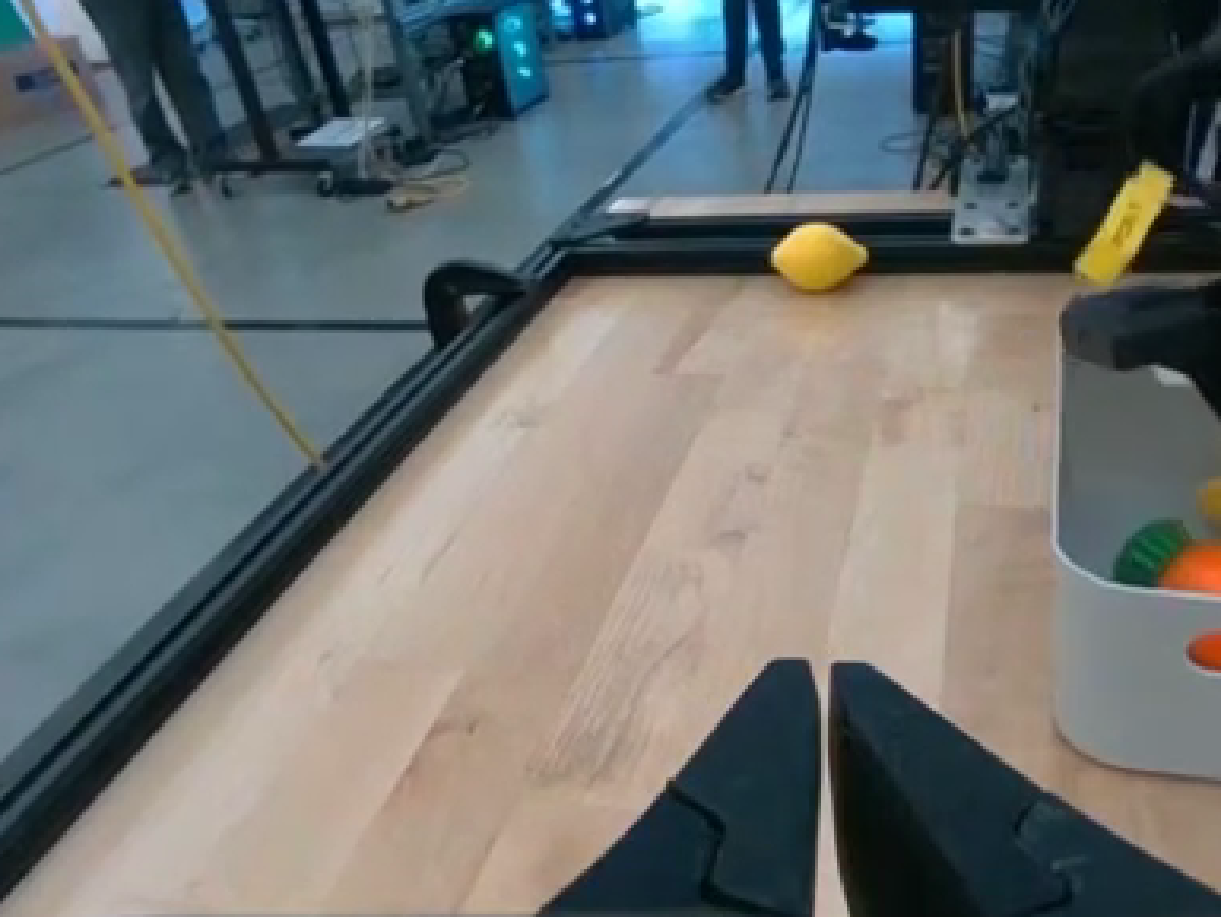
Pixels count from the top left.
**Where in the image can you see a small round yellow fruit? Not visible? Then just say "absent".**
819,258

